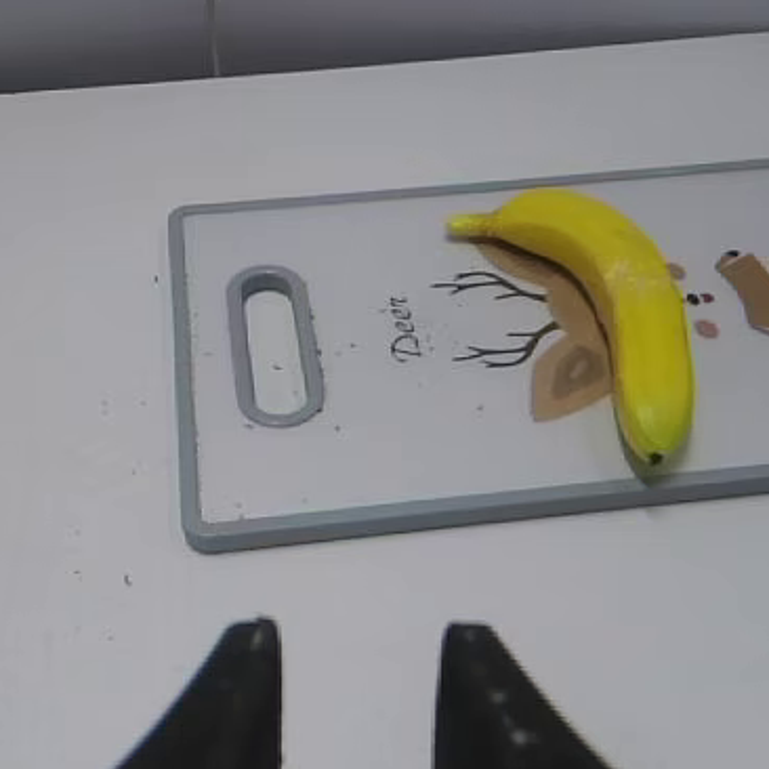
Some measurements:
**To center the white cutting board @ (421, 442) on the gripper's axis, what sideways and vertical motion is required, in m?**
right 0.030 metres, down 0.088 metres

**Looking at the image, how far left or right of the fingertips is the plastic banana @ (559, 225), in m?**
right 0.101 metres

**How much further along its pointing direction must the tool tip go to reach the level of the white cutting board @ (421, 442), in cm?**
~31.0 centimetres

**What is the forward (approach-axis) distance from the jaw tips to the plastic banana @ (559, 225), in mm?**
~397 millimetres

